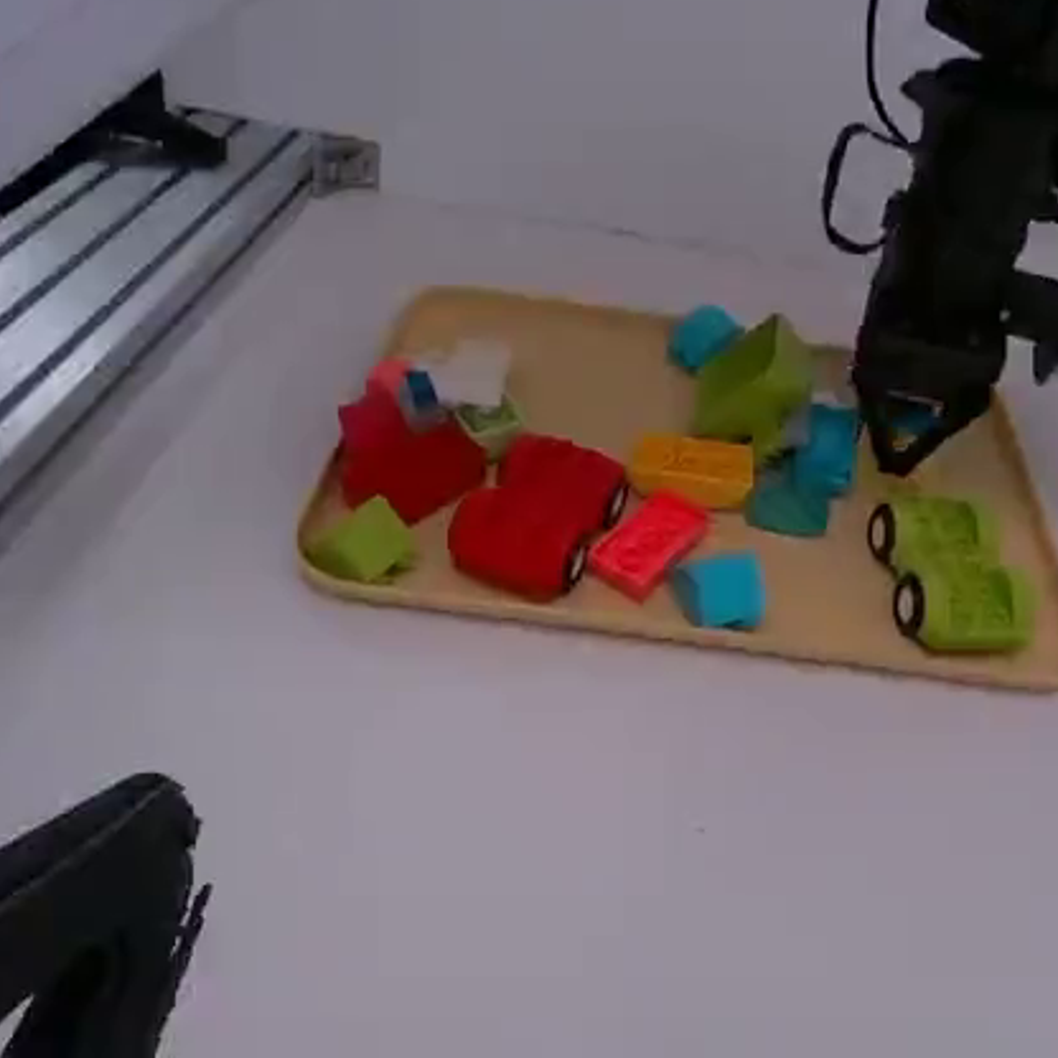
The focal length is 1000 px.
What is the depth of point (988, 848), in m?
0.40
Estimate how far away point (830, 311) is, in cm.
71.5
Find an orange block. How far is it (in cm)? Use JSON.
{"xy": [690, 469], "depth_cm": 51.2}
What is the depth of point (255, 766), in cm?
37.6
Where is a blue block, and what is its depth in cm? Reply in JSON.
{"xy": [723, 586], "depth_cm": 45.2}
